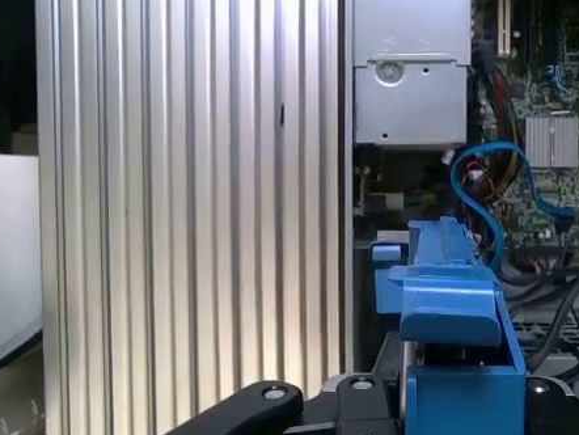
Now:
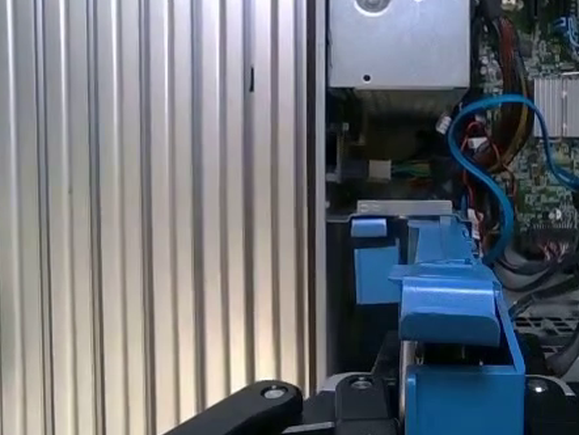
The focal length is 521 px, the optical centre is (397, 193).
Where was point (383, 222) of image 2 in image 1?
[397, 248]
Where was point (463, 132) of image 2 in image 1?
[462, 172]
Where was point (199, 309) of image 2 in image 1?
[237, 314]
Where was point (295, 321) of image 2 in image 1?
[319, 325]
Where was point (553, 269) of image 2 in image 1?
[542, 281]
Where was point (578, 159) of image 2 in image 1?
[565, 186]
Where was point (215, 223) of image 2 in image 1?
[251, 240]
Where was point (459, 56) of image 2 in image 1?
[457, 118]
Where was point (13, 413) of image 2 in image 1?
[79, 401]
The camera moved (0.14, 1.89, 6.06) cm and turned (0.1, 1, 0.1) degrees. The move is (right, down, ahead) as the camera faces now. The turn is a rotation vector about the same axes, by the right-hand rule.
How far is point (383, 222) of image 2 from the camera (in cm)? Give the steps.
Match in image 1: (397, 248)
Lens distortion: small
Without the rotation = (397, 248) rotated by (-0.1, -1, -0.1) degrees = (388, 249)
Shift in y = 249 - 222 = 27 px
Pixels from centre = 249 - 193 = 56 px
Depth = (focal length · move down - pixels from centre · move ahead) / shift = (521 · 1.89 - 56 · 6.06) / 27 = (984.69 - 339.36) / 27 = 645.33 / 27 = 23.9 cm
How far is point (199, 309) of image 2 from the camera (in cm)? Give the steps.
Match in image 1: (237, 314)
Lens distortion: small
Without the rotation = (237, 314) rotated by (-0.1, -1, -0.1) degrees = (227, 316)
Shift in x = 227 - 199 = 28 px
Pixels from centre = 227 - 397 = -170 px
Depth = (focal length · move right - pixels from centre · move ahead) / shift = (521 · 0.14 - (-170) · 6.06) / 28 = (72.94 - (-1030.2)) / 28 = 1103.14 / 28 = 39.4 cm
